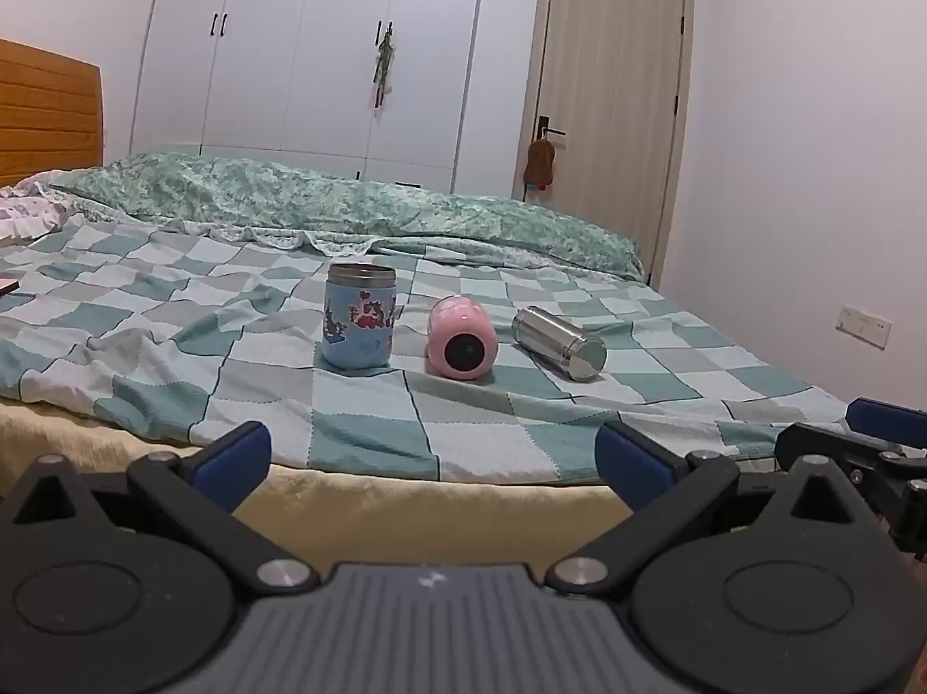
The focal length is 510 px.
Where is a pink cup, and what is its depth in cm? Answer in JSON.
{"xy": [461, 348], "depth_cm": 57.5}
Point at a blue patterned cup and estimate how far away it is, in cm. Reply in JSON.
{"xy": [359, 301], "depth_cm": 54.8}
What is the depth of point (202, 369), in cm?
47.8
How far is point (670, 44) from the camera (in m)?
2.325
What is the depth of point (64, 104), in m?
1.504
